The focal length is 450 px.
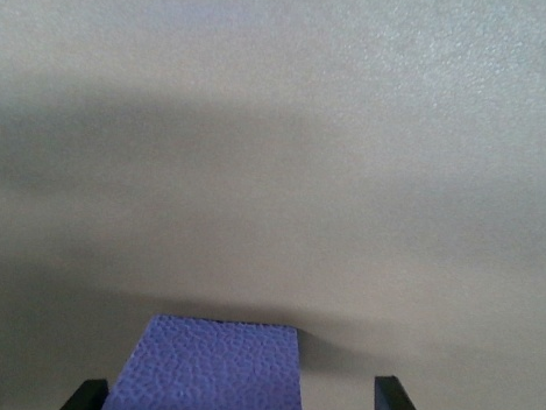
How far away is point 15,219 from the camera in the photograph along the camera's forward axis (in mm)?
172

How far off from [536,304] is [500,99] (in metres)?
0.083

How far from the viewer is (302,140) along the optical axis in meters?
0.163

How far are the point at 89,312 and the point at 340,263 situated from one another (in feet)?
0.340

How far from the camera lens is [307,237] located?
17.2 centimetres

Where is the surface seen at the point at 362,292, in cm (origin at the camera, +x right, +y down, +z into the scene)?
(3.6, 3.5, 17.8)

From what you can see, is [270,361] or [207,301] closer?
[270,361]

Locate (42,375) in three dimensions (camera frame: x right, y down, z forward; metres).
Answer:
(-0.099, 0.073, 0.189)

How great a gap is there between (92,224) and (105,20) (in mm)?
73

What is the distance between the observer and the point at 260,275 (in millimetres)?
177

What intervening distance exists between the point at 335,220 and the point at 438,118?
52 millimetres

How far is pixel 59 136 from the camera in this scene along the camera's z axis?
0.164m

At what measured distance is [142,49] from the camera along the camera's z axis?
0.512 ft

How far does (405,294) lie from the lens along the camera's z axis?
0.178 metres

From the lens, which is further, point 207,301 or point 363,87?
point 207,301

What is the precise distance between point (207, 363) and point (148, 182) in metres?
0.069

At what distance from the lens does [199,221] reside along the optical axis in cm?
17.1

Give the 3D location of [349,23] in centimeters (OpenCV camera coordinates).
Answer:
(2.6, -6.1, 15.3)

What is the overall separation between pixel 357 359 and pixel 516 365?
0.066 m

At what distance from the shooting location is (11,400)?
0.629ft
